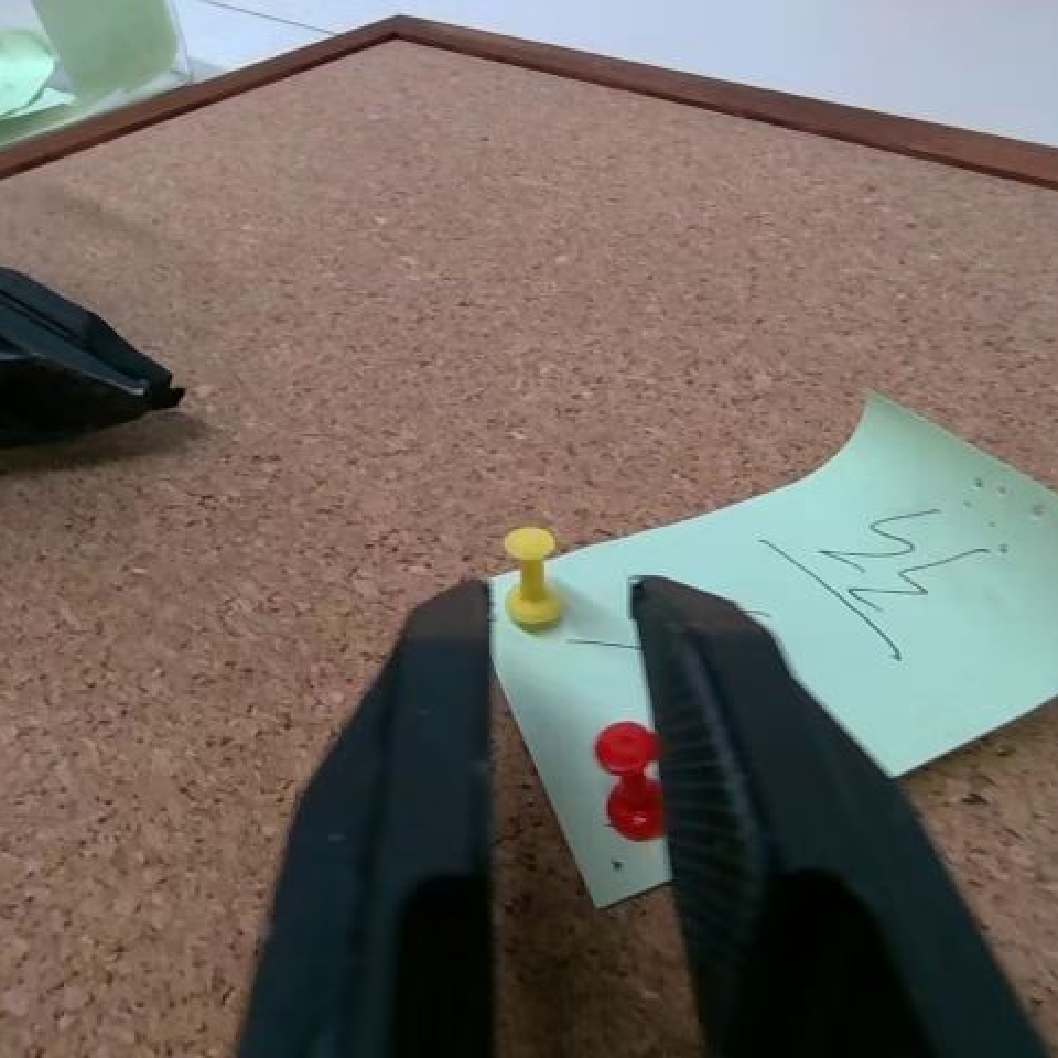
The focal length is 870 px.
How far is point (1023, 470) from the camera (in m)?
0.134
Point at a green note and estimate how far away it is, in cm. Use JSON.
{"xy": [887, 598], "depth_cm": 11.7}
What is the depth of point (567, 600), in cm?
12.2
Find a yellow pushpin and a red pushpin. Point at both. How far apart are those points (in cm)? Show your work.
Yellow pushpin: at (534, 578), depth ≈ 11.6 cm
Red pushpin: at (627, 776), depth ≈ 9.9 cm
Difference in the image plane ≈ 2.4 cm
Depth difference = 11.6 - 9.9 = 1.7 cm
Distance = √(difference in the image plane² + depth difference²) = √(2.4² + 1.7²) = 2.9 cm
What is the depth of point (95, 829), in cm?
10.4
